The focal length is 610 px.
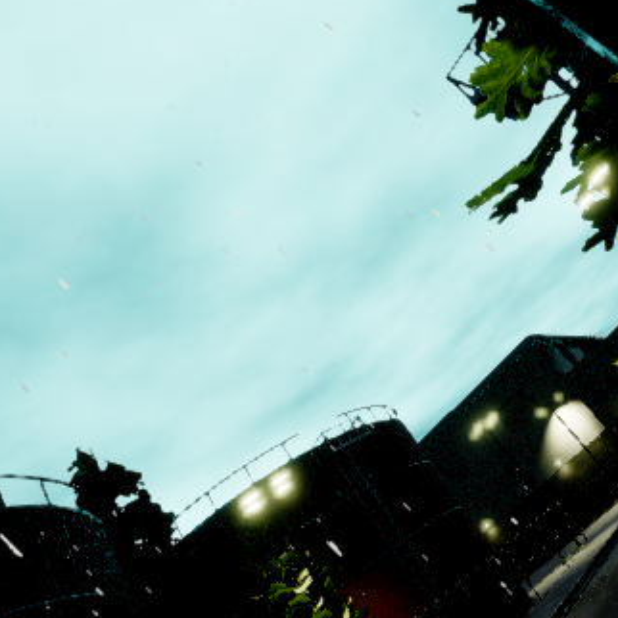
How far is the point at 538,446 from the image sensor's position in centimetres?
5638

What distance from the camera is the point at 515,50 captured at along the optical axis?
104 inches

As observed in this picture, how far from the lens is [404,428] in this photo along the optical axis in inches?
1483

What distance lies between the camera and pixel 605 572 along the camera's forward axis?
23.2 m

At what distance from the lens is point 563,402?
54999mm

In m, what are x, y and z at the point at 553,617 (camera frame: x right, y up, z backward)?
(8.93, -11.04, -21.67)

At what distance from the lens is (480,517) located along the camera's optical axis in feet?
196

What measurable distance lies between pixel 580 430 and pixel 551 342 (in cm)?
1059

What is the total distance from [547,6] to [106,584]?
22872mm

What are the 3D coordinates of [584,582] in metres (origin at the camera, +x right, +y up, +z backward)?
(11.56, -11.34, -24.72)

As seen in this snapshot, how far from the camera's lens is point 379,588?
28.8 meters

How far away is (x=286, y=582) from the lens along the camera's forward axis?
2639cm

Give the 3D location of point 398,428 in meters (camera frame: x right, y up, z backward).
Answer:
(5.60, -7.07, -36.63)

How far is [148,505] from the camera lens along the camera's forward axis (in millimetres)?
29020
